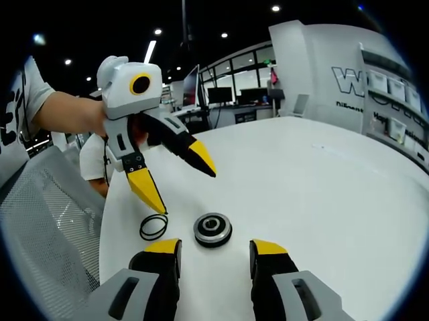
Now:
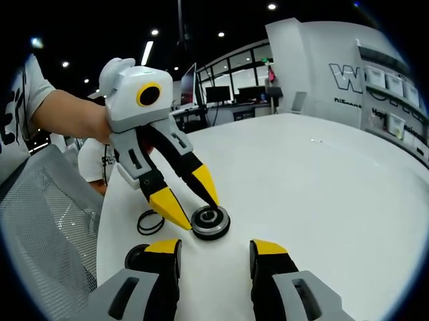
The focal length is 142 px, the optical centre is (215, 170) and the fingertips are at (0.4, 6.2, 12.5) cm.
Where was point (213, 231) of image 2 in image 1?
[216, 239]
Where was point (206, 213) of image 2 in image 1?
[208, 221]
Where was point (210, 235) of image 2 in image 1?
[213, 242]
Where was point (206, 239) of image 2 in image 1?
[209, 246]
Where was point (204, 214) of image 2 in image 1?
[206, 222]
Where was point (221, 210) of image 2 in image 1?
[223, 218]
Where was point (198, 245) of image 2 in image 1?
[200, 252]
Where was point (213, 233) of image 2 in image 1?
[215, 240]
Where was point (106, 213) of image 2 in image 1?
[108, 215]
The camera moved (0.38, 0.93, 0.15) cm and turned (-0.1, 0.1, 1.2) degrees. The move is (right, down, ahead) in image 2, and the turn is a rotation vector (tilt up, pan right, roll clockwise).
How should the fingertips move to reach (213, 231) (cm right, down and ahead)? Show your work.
In image 1: (216, 239)
Lens distortion: small
With the camera's turn undone = (216, 239) rotated by (0.1, -0.1, -1.2) degrees = (217, 239)
Shift in y = 239 − 231 = 8 px, too small to triangulate
Estimated depth ≈ 13.2 cm
Right of the camera ≈ -0.2 cm
Down from the camera ≈ 6.1 cm
From the fingertips = (right, down, depth) − fingertips = (-0.2, 6.1, 13.2) − (0.4, 6.2, 12.5) = (-0.6, -0.1, 0.7) cm
Between the fingers? maybe
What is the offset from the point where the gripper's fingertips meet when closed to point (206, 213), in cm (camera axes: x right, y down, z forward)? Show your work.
In image 1: (208, 221)
Lens distortion: small
With the camera's turn undone = (208, 221) rotated by (0.1, -0.1, -1.2) degrees = (209, 221)
Shift in y = 221 − 213 = 8 px, too small to triangulate
Estimated depth ≈ 15.2 cm
Right of the camera ≈ -1.1 cm
Down from the camera ≈ 4.8 cm
From the fingertips = (right, down, depth) − fingertips = (-1.1, 4.8, 15.2) − (0.4, 6.2, 12.5) = (-1.5, -1.4, 2.7) cm
Between the fingers? no
